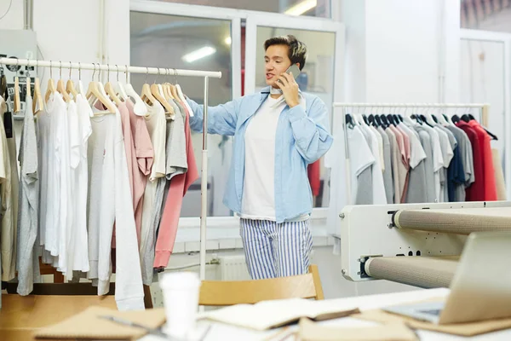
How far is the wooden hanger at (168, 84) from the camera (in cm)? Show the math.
Endpoints: (166, 68), (167, 97)
Physical size ≈ 13.1 cm
Size in the image = √((167 - 166)² + (97 - 68)²) = 29 px
Focal length ≈ 590 px
Depth = focal length · physical size / size in the image = 590 · 13.1 / 29 = 266.5 cm
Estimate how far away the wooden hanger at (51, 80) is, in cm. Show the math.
Endpoints: (51, 61), (45, 103)
Physical size ≈ 17.6 cm
Size in the image = √((51 - 45)² + (103 - 61)²) = 42 px
Depth = focal length · physical size / size in the image = 590 · 17.6 / 42 = 247.2 cm
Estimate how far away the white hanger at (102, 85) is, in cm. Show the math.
Endpoints: (108, 64), (108, 98)
Physical size ≈ 14.4 cm
Size in the image = 98 - 64 = 34 px
Depth = focal length · physical size / size in the image = 590 · 14.4 / 34 = 249.9 cm
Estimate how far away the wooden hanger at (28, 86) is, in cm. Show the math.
Endpoints: (28, 76), (28, 95)
Physical size ≈ 7.6 cm
Size in the image = 95 - 76 = 19 px
Depth = focal length · physical size / size in the image = 590 · 7.6 / 19 = 236.0 cm
